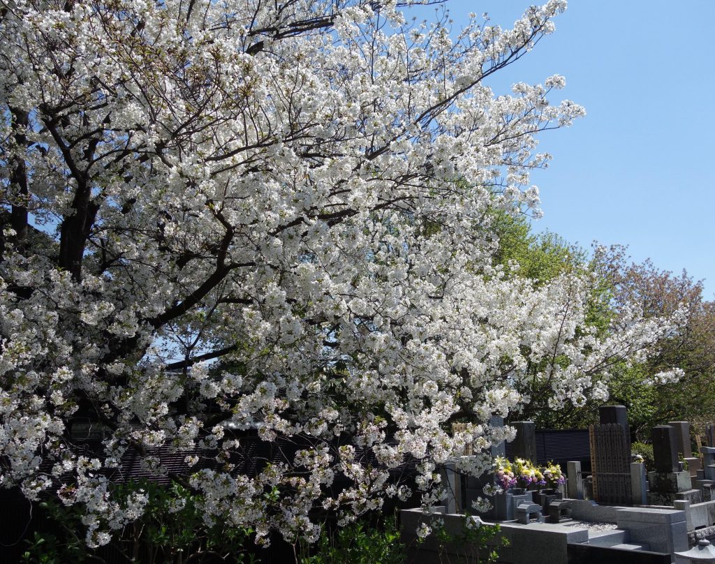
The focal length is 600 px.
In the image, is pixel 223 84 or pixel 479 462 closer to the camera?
pixel 223 84

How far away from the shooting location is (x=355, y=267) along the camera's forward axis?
27.4 feet

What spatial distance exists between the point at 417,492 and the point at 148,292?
222 inches

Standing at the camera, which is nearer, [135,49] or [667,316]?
[135,49]

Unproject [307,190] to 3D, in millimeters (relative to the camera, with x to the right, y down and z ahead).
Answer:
(-543, -990, 6570)

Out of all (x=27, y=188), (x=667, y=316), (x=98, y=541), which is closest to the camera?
(x=98, y=541)

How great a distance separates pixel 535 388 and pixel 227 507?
8640mm

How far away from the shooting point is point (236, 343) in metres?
9.04

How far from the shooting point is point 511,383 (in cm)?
1194

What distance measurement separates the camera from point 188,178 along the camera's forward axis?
637 cm

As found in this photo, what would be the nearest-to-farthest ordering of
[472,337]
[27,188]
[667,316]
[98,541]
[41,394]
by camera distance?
[98,541] < [41,394] < [27,188] < [472,337] < [667,316]

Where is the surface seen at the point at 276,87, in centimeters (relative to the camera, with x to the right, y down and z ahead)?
(-94, -227, 707)

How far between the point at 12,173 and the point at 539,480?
387 inches

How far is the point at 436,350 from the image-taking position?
8719 millimetres

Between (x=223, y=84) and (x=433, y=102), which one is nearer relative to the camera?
(x=223, y=84)

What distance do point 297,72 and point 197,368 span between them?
3541 millimetres

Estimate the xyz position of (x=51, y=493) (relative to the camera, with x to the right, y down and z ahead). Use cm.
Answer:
(-333, 231, 658)

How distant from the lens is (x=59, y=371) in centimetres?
618

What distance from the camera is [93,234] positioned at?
884 centimetres

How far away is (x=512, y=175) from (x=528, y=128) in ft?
3.72

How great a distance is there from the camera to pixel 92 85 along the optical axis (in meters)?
7.44

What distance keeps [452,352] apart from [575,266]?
50.1 ft

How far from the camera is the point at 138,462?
7.34 metres
